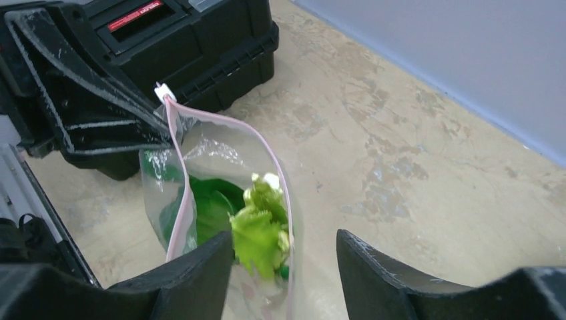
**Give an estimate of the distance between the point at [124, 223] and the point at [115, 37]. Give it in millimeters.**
The estimated distance from the point at [115, 37] to the point at [124, 223] is 302 mm.

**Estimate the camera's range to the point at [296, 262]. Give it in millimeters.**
The distance between the lens and the point at [296, 262] is 459 mm.

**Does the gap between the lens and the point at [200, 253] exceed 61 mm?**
yep

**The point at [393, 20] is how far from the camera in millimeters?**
The point at [393, 20] lies at roughly 601 mm from the camera.

